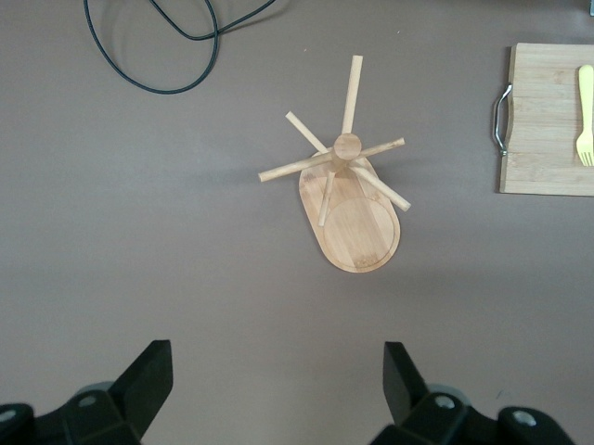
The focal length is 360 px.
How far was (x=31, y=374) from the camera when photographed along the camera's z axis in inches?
25.45

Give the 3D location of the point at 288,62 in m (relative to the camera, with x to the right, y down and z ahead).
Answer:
(-0.019, -0.272, 0.594)

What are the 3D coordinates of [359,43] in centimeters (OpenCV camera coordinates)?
(9.8, -30.3, 59.0)

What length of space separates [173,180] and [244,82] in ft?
0.67

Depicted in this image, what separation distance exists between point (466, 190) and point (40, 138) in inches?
28.82

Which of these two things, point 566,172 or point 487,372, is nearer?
point 566,172

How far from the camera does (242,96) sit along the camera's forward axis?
600 millimetres

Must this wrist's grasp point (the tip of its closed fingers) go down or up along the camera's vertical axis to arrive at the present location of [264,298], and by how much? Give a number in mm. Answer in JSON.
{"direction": "down", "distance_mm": 63}

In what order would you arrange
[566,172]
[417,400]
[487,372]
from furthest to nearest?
1. [487,372]
2. [566,172]
3. [417,400]

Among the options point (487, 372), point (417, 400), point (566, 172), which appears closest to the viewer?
point (417, 400)

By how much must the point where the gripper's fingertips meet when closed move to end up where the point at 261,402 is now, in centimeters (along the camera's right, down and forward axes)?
(-5.9, 25.6, 48.0)

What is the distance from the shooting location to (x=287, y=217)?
615mm

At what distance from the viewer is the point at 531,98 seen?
1.890 feet

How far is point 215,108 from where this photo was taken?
0.60 meters

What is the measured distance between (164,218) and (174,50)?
282 mm

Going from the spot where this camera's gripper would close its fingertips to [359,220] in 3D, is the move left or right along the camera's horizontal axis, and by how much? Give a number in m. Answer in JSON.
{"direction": "right", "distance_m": 0.110}

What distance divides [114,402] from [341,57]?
0.60 m

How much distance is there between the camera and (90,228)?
62.3 cm

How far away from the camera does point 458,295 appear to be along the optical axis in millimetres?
622

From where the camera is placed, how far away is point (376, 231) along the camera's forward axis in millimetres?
604

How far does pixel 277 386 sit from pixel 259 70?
547 millimetres

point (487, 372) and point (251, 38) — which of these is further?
point (487, 372)

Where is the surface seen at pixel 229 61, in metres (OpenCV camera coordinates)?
(-0.117, -0.275, 0.596)

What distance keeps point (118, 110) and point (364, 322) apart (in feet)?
1.82

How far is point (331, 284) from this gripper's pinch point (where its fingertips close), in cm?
46.6

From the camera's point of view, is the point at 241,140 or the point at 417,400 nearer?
the point at 417,400

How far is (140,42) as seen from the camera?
59.5 centimetres
